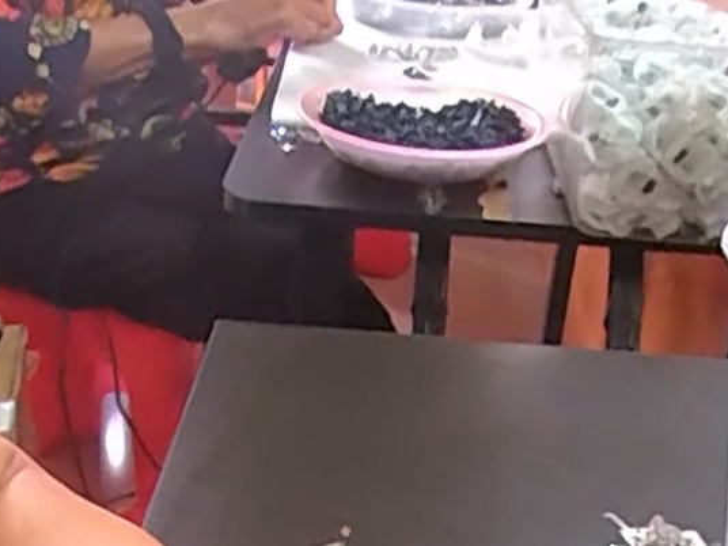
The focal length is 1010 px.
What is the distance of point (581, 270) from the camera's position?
151.6 centimetres

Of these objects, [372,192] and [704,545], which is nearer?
[704,545]

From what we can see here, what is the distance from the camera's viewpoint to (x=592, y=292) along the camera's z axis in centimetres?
153.3

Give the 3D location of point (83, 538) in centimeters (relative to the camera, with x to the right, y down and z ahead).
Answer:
(-8.9, 8.4, 32.4)

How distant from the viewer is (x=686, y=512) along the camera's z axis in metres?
0.42

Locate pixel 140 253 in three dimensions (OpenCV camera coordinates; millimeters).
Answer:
(-226, -20, 1032)

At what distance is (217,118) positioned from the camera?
125.5 cm

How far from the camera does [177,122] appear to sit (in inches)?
44.21

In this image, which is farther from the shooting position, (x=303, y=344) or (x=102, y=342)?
(x=102, y=342)

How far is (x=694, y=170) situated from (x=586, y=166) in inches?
2.79

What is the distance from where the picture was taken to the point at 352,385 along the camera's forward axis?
1.721 ft

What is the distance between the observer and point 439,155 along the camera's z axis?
695 mm

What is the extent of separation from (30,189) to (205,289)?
0.21m

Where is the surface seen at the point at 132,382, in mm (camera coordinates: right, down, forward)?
(-234, 111, 1034)

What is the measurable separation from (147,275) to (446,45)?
38.4 cm

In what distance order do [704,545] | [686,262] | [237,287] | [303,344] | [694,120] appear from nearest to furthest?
[704,545], [303,344], [694,120], [237,287], [686,262]

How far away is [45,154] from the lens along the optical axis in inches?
40.88

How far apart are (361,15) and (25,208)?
40.4 cm

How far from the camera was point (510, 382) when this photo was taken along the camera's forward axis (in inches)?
20.60

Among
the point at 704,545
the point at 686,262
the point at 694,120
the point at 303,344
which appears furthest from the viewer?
the point at 686,262

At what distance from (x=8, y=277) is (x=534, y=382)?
2.298ft

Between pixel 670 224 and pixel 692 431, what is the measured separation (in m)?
0.24

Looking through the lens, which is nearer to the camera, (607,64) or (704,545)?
(704,545)
